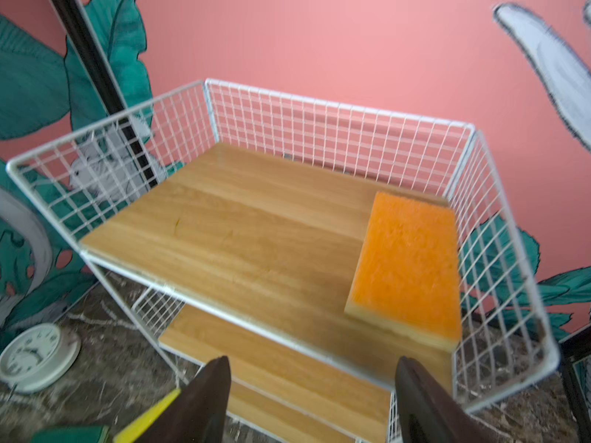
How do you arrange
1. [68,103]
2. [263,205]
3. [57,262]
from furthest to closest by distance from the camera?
1. [57,262]
2. [68,103]
3. [263,205]

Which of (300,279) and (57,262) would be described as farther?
(57,262)

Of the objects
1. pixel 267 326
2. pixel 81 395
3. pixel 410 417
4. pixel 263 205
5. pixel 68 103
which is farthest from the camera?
pixel 68 103

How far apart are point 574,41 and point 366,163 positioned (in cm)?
31.2

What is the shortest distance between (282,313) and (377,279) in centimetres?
6.7

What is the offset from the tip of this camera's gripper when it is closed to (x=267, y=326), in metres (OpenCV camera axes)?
(-0.022, 0.011, 0.070)

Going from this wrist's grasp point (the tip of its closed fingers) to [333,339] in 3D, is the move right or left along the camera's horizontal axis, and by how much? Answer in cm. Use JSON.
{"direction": "right", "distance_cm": 2.0}

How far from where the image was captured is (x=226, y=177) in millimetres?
280

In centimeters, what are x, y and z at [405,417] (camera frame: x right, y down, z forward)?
(3.7, 6.2, 8.0)

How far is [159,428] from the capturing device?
0.203 ft

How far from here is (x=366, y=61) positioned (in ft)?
1.353

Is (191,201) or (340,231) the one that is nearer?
(340,231)

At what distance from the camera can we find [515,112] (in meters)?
0.366

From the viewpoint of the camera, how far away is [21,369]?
0.507m

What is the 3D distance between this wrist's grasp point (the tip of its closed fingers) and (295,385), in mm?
225

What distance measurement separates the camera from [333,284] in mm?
182

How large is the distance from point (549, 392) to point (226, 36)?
0.917 m

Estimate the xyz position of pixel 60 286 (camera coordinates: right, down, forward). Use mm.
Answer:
(-596, 155, 666)

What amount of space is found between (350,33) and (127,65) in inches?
20.14

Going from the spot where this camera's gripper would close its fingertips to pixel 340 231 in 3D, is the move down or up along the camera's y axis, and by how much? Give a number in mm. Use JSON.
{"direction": "up", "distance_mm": 44}

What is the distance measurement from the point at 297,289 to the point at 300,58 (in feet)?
1.373

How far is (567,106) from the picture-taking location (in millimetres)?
337

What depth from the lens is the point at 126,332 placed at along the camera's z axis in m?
0.595

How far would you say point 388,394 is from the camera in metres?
0.267

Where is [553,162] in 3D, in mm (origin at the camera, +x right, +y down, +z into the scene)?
(416, -89, 378)

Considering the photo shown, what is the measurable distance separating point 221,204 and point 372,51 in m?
0.346

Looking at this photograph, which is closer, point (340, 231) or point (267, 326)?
point (267, 326)
